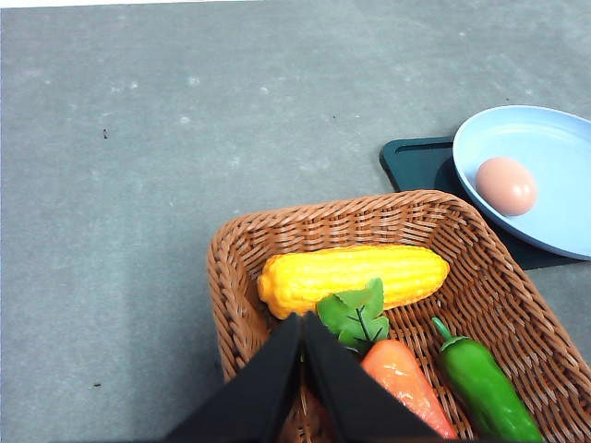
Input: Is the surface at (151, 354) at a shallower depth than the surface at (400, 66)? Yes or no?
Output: Yes
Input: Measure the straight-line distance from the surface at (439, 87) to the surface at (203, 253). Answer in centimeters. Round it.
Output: It's about 38 cm.
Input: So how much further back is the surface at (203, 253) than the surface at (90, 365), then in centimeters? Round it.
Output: 7 cm farther.
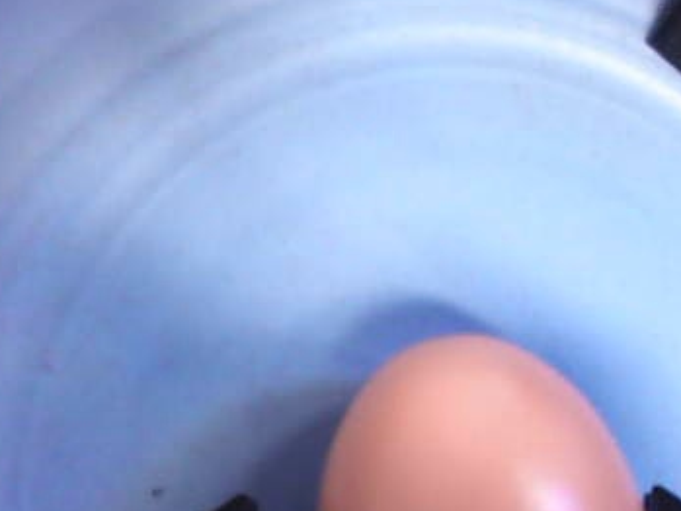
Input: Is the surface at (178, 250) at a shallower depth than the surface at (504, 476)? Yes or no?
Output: No
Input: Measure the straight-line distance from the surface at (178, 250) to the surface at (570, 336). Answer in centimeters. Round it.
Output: It's about 6 cm.
